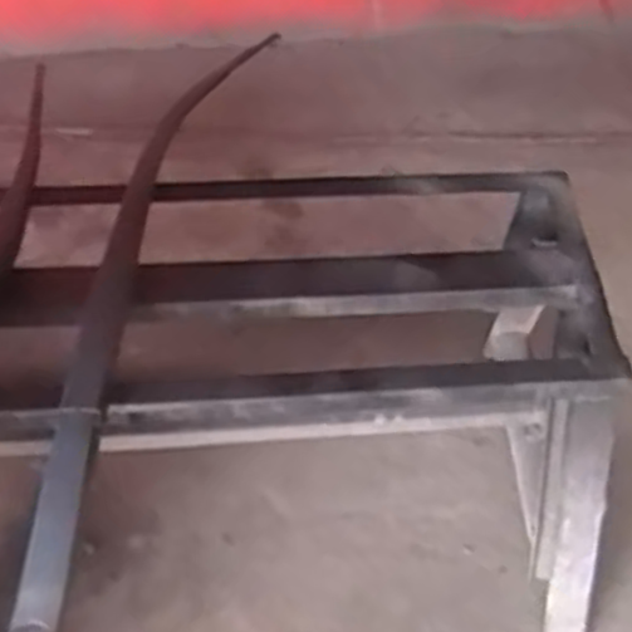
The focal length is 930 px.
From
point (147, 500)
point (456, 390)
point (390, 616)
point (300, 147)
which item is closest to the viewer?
point (456, 390)

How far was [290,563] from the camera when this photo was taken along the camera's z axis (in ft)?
3.42

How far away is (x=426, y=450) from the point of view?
1.10 m

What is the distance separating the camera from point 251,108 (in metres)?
1.51

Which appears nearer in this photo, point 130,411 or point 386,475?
point 130,411

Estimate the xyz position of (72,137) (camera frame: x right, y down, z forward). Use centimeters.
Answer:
(-36.1, -26.8, 142.4)

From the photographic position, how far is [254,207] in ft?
4.46

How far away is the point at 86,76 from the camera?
58.21 inches

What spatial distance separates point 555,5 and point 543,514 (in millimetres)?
928

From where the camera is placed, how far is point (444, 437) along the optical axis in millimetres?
1122

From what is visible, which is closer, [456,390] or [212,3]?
[456,390]

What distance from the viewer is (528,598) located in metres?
1.00

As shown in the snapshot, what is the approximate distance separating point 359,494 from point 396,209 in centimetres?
45.1

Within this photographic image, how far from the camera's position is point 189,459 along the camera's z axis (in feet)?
3.68

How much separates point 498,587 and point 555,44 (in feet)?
3.01

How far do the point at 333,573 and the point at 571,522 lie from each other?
11.33 inches

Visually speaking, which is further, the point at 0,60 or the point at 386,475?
the point at 0,60

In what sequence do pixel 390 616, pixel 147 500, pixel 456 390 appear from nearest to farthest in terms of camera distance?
pixel 456 390 → pixel 390 616 → pixel 147 500

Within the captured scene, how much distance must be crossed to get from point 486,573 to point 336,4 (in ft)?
3.06

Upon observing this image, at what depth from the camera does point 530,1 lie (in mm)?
1502

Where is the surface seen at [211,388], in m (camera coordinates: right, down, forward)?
(-0.082, 0.058, 0.769)

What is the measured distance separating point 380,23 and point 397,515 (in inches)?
32.85

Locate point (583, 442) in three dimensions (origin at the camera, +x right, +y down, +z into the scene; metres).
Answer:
(0.237, 0.113, 0.811)
